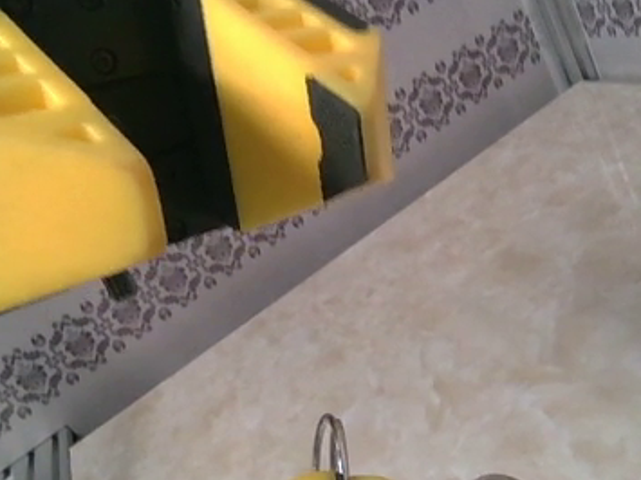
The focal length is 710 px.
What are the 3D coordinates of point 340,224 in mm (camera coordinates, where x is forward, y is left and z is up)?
(826, -24, 18)

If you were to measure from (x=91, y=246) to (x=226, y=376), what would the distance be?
0.60 m

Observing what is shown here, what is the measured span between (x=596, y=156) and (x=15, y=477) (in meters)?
0.67

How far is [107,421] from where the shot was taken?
73.6 cm

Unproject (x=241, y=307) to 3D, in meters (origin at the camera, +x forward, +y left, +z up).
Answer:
(0.810, 0.089, -0.077)

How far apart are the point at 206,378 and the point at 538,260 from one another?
0.34 metres

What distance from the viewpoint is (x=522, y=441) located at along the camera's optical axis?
43.8cm

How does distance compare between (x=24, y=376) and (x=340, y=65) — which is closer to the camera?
(x=340, y=65)

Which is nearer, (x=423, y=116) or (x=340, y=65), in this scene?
(x=340, y=65)

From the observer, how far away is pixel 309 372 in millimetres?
623

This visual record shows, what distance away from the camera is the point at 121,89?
0.17 m

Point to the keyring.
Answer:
[329,423]

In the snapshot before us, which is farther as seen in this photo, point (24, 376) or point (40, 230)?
point (24, 376)

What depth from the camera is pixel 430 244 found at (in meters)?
0.70

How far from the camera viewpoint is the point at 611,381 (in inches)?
17.28

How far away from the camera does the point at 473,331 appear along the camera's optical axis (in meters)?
0.55

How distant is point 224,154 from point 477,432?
0.35m

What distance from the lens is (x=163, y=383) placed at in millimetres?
744
